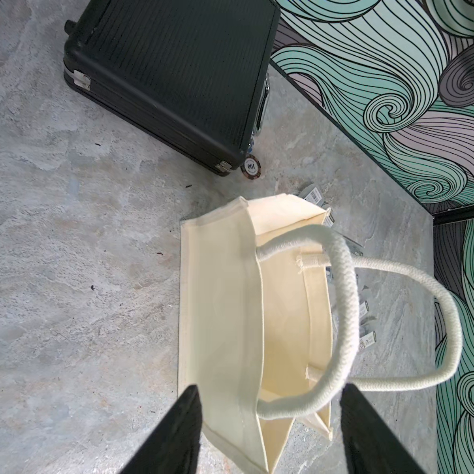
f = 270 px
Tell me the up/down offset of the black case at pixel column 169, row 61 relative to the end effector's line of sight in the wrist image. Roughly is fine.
5 in up.

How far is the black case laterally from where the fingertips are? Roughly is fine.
5 in to the left.

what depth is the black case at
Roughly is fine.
13 in.

